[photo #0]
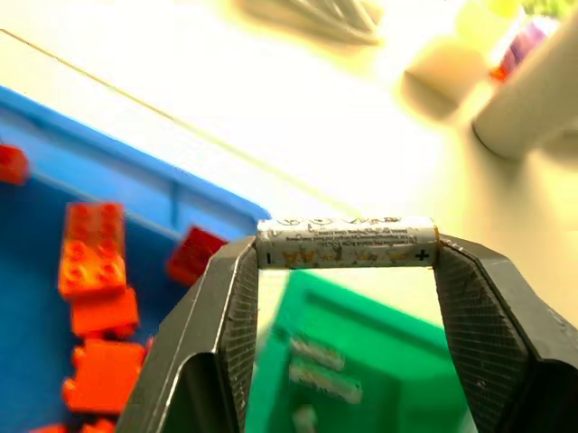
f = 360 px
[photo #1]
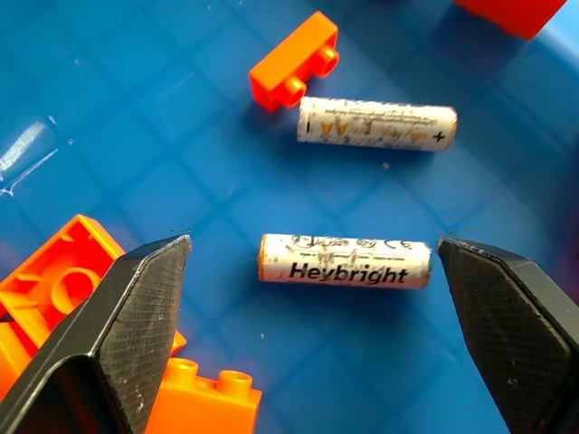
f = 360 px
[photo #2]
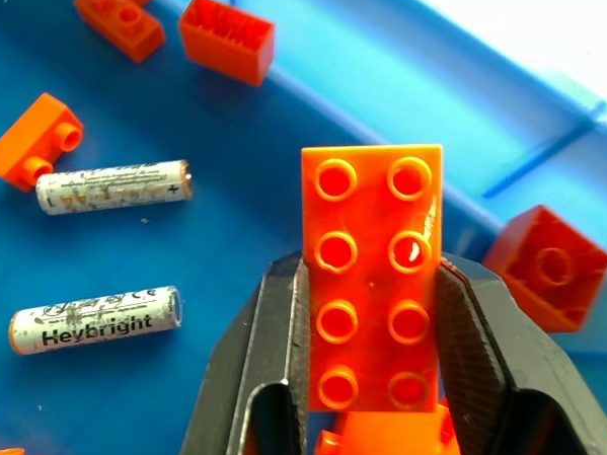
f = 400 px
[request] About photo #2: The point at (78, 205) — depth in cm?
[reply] 13.0cm
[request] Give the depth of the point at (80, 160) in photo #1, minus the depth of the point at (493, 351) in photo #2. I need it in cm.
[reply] 6.0cm
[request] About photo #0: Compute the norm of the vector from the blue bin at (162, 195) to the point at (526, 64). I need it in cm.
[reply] 34.5cm
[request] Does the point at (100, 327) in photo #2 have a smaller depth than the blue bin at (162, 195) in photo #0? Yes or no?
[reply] Yes
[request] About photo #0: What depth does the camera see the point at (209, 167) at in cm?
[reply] 25.9cm
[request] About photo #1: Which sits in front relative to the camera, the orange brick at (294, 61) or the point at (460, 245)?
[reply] The point at (460, 245)
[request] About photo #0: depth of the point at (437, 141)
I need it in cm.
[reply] 35.7cm
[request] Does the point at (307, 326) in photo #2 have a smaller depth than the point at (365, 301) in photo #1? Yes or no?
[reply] Yes
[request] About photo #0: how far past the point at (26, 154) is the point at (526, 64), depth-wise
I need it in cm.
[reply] 12.1cm
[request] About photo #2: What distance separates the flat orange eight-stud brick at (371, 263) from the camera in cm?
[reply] 8.8cm
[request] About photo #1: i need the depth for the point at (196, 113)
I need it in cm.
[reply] 12.2cm
